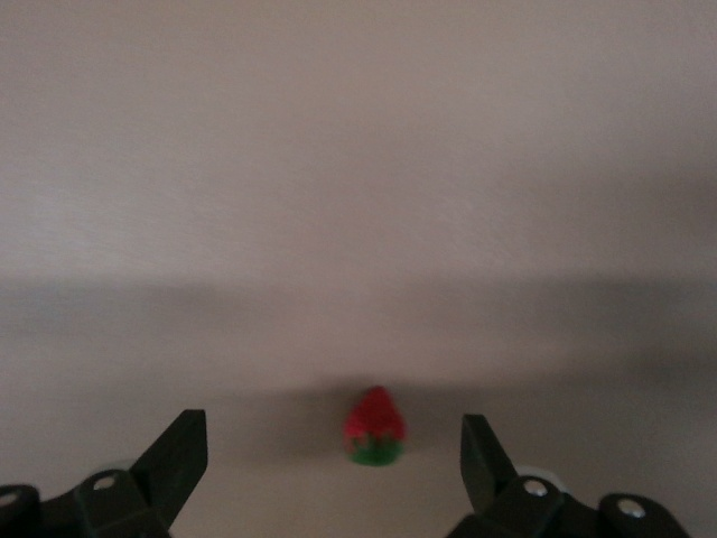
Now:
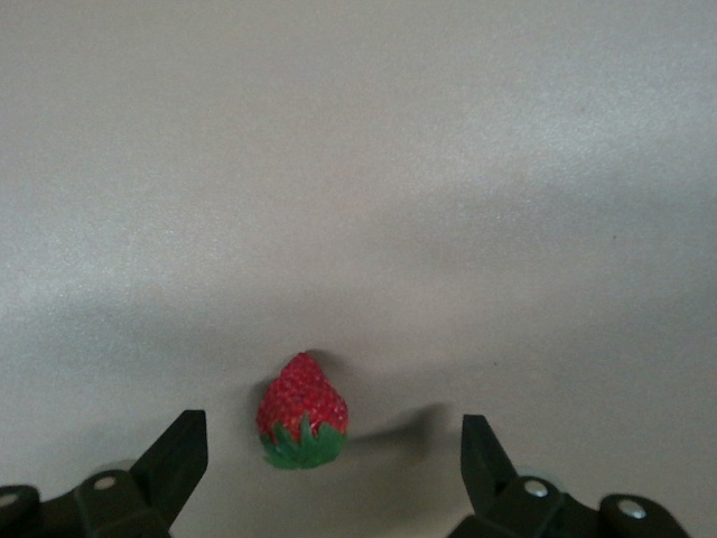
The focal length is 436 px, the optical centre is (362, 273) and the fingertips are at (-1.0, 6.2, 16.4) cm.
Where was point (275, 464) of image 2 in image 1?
[354, 461]
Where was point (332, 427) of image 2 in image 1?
[395, 438]
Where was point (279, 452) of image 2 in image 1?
[357, 454]
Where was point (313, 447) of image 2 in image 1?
[381, 452]
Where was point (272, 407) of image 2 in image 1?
[354, 422]
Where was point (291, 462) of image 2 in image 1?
[365, 461]
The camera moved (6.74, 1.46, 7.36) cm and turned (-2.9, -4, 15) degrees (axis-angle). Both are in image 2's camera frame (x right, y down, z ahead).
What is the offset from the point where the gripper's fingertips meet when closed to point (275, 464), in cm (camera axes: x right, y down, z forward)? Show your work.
In image 1: (354, 461)
Lens distortion: small
With the camera's turn undone = (354, 461) rotated by (2.9, 4, -15) degrees = (429, 428)
Disparity in x = 429 - 275 = 154 px
Pixels from centre = 429 - 362 = 67 px
Depth = (focal length * move right - pixels from centre * move ahead) / disparity = (436 * 6.74 - 67 * 7.36) / 154 = (2938.64 - 493.12) / 154 = 2445.52 / 154 = 15.9 cm
Right of the camera = (x - centre x) * depth / focal length = (275 - 362) * 15.9 / 436 = -3.2 cm
Down from the camera = (y - centre y) * depth / focal length = (464 - 273) * 15.9 / 436 = 7.0 cm
From the fingertips = (right, down, depth) - fingertips = (-3.2, 7.0, 15.9) - (-1.0, 6.2, 16.4) = (-2.2, 0.8, -0.5) cm
Between the fingers? maybe
